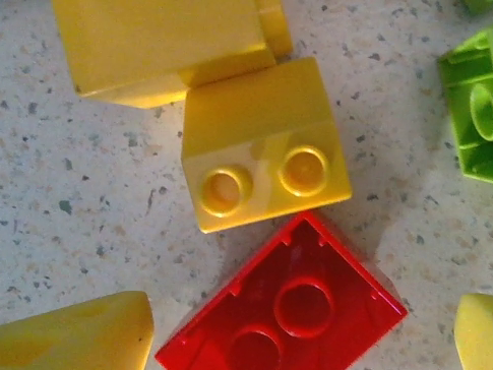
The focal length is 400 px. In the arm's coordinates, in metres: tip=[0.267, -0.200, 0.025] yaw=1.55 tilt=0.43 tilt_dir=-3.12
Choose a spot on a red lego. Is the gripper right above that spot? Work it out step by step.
Red lego: pixel (302, 310)
Spot straight below the gripper: (302, 313)
Error right in the image ≈ 0.000 m
Error up in the image ≈ 0.003 m
Image right, in the arm's axes = (cos(yaw), sin(yaw)) = (cos(1.55), sin(1.55)) = (0.021, 1.000)
Image up, in the arm's axes = (-sin(yaw), cos(yaw)) = (-1.000, 0.021)
Move = error right × image right + error up × image up = 0.000 × (0.021, 1.000) + 0.003 × (-1.000, 0.021) = (-0.003, 0.000) m
Goal = tip + move = (0.267, -0.200) + (-0.003, 0.000) = (0.264, -0.200) m
Length of the move = √((-0.003)² + 0.000²) = 0.003 m
Lined up (within 0.02 m)? 0.003 < 0.02, so yes
